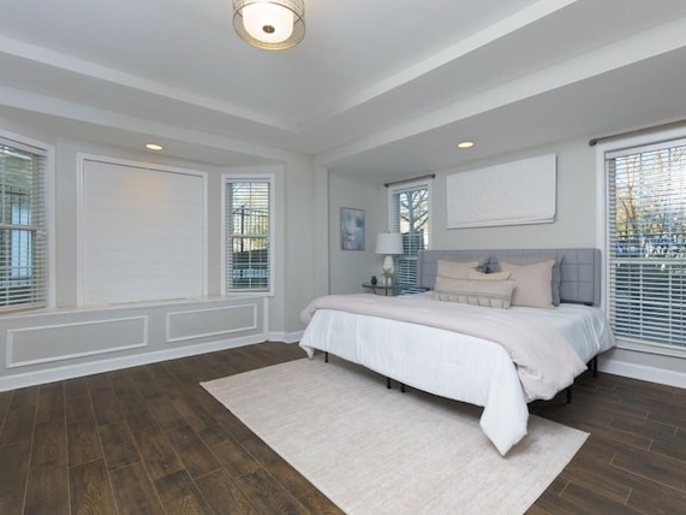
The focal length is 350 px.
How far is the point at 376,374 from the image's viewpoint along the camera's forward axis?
11.1 feet

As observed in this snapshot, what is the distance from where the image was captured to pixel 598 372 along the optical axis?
3.31 m

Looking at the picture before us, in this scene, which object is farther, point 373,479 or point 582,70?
point 582,70

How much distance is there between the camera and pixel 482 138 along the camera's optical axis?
356cm

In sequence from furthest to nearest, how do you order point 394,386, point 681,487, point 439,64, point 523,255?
point 523,255 > point 394,386 > point 439,64 > point 681,487

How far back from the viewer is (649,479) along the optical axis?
68.2 inches

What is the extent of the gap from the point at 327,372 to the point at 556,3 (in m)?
3.22

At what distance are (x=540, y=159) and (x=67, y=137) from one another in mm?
4888

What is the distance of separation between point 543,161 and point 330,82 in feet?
7.85

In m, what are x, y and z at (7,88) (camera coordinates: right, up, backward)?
(-2.69, 1.36, -2.91)

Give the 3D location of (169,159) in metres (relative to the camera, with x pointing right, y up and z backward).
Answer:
(-2.10, 1.19, -4.34)

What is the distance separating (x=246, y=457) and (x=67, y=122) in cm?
326

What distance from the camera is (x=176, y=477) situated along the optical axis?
185 centimetres

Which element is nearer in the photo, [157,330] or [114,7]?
[114,7]

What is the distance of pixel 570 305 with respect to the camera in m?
3.37

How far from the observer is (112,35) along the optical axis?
94.0 inches

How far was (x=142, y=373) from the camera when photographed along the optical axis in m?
3.47

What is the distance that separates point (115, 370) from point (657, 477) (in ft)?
14.0

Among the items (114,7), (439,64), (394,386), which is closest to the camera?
(114,7)

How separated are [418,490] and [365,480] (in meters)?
0.27

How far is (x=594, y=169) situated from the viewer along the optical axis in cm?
337

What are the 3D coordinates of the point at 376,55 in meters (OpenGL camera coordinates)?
(0.25, 1.48, -2.59)

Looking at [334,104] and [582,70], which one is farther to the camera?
[334,104]
